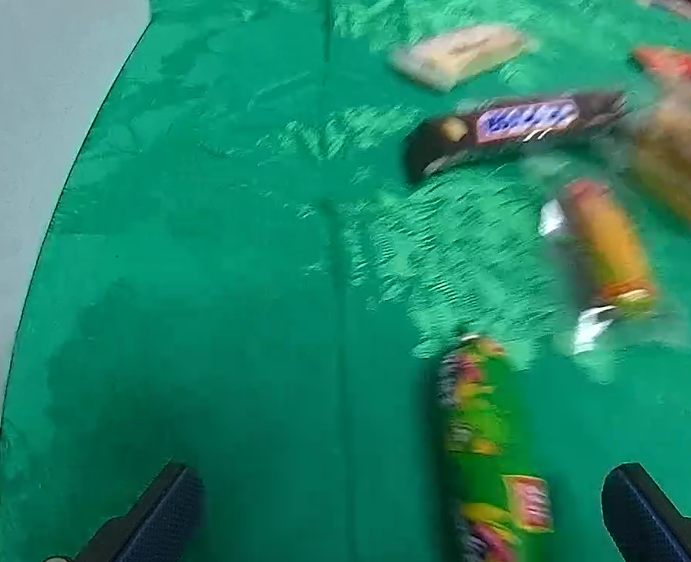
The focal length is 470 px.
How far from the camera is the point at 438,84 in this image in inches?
9.08

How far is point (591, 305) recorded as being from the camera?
0.159 metres

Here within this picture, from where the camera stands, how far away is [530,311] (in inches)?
6.17

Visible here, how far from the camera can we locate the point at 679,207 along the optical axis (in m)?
0.186

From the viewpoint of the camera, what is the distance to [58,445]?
123 mm

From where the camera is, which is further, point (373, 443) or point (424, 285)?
point (424, 285)

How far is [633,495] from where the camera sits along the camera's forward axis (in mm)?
82

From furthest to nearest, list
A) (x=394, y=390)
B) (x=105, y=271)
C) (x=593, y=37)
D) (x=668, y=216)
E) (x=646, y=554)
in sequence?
(x=593, y=37)
(x=668, y=216)
(x=105, y=271)
(x=394, y=390)
(x=646, y=554)

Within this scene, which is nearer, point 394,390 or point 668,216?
point 394,390

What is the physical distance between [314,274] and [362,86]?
0.400 ft

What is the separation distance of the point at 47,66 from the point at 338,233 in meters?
0.147

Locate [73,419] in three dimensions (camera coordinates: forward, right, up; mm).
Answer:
(128, -88, -41)

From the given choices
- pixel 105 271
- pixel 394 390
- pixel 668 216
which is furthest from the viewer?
pixel 668 216

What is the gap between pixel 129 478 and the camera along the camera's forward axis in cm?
11.9

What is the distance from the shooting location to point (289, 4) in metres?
0.296

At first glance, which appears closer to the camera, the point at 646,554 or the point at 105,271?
the point at 646,554

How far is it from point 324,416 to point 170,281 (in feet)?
0.239

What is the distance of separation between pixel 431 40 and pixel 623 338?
0.188 m

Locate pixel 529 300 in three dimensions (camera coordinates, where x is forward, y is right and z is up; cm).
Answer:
(15.9, 6.5, -0.6)

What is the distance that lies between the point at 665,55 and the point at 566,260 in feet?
0.851

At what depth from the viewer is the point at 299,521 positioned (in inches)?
4.54

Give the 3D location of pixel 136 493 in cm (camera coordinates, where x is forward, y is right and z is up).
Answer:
(11.6, -6.2, -5.9)
